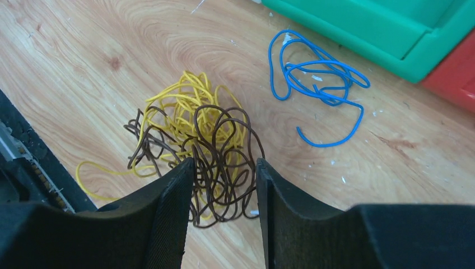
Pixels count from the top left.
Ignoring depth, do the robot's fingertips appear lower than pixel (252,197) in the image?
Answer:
No.
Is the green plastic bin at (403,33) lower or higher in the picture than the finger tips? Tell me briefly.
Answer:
In the picture, the green plastic bin at (403,33) appears higher than the finger tips.
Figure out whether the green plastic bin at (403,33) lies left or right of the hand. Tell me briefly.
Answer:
Right, that's it.
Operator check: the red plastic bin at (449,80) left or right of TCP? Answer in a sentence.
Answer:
I'm going with right.
